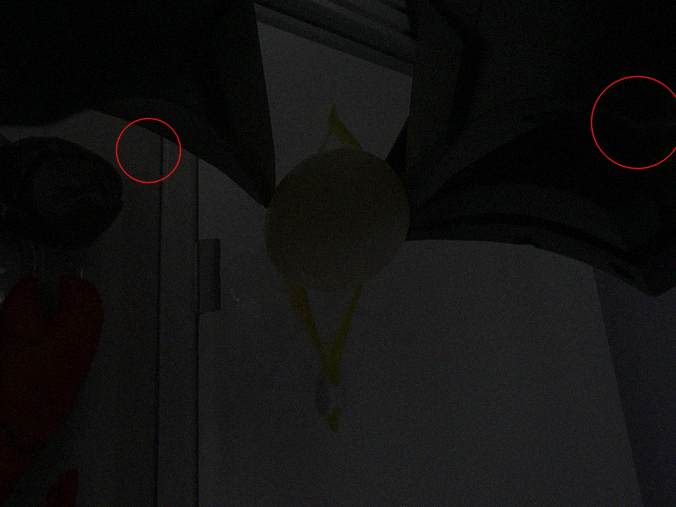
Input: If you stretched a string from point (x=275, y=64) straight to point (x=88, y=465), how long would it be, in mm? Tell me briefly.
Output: Roughly 314 millimeters.
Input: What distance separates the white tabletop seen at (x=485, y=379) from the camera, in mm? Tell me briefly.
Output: Maybe 434 millimeters.
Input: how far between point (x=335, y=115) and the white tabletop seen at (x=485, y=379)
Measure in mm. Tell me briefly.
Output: Estimated: 309 millimeters.
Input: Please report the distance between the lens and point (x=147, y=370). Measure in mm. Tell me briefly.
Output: Looks like 246 millimeters.
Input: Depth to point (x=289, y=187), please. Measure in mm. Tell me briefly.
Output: Roughly 128 millimeters from the viewpoint.
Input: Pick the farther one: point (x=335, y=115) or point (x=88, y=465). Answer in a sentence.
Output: Point (x=335, y=115) sits farther back.
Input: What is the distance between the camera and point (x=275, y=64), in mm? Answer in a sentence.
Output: I'd estimate 351 millimeters.
